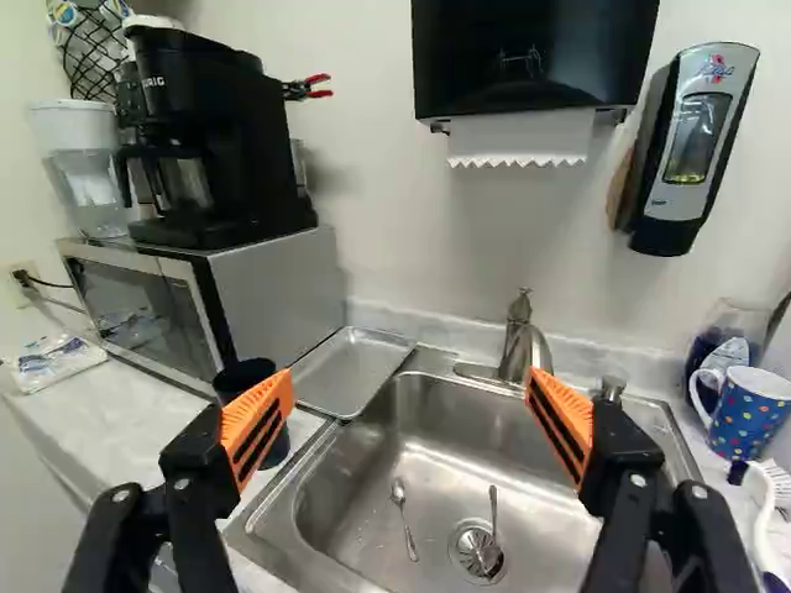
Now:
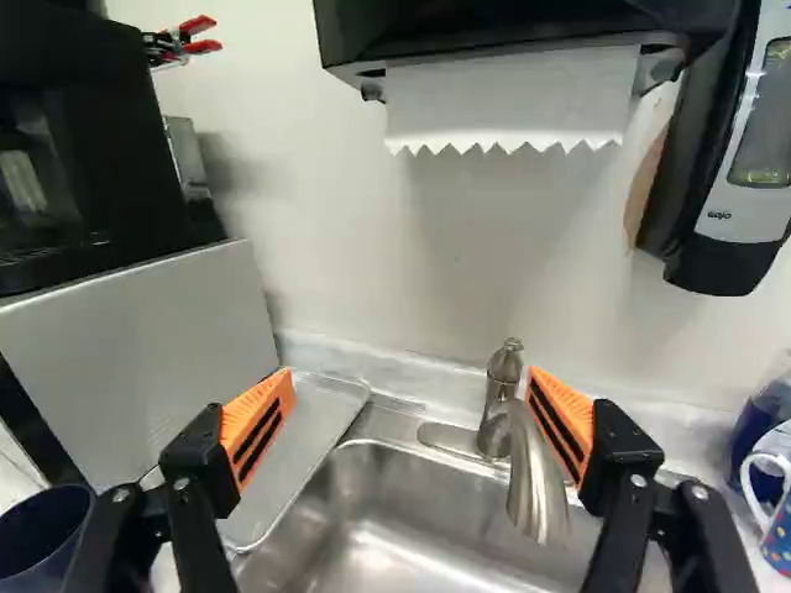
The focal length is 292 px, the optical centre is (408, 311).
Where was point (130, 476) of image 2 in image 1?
hidden
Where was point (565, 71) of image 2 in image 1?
[553, 122]
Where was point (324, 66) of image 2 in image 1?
[416, 117]
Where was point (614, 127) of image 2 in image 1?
[582, 152]
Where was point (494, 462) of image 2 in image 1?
[511, 384]
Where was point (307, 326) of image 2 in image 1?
[366, 293]
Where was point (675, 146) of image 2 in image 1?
[635, 158]
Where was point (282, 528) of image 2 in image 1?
[366, 415]
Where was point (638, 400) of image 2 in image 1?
[620, 345]
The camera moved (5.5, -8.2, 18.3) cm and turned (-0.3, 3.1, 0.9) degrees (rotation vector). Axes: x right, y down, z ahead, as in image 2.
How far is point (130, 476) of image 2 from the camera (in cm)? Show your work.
In image 1: hidden, so can't triangulate
Depth by eye ≈ 38.7 cm
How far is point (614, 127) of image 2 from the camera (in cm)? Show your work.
In image 1: (582, 152)
Lens distortion: small
Without the rotation = (582, 152) rotated by (0.3, -3.1, -0.9) degrees = (559, 152)
Shift in x = 559 − 614 = -55 px
Pixels from centre = 559 − 408 = 151 px
Depth = (focal length × move right − pixels from centre × move ahead) / shift = (292 × 5.5 − 151 × 18.3) / (-55) = (1606 − 2763.3) / (-55) = -1157.3 / (-55) = 21.0 cm
